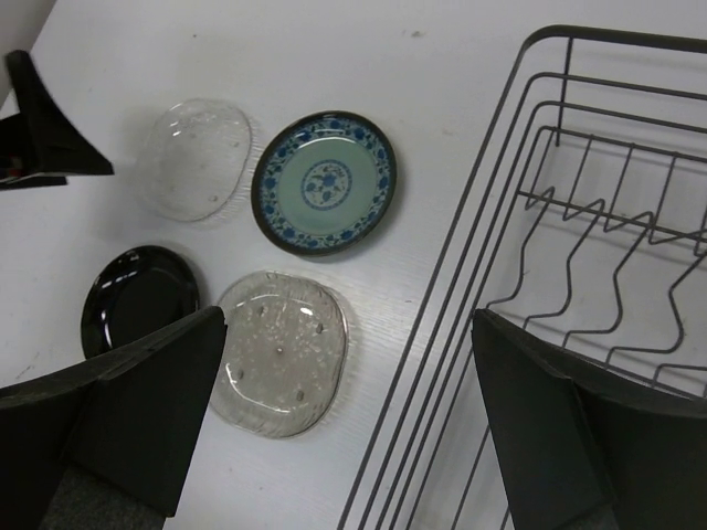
Tell me how far it is between the blue-patterned plate @ x=325, y=176 and the dish rack @ x=578, y=237.
~23.6 centimetres.
In the real world, how wide is the blue-patterned plate?
~14.8 centimetres.
Tell me the distance from the camera to the blue-patterned plate.
~43.1 centimetres.
How far does the camera sit from the dish rack?
~35.0 centimetres.
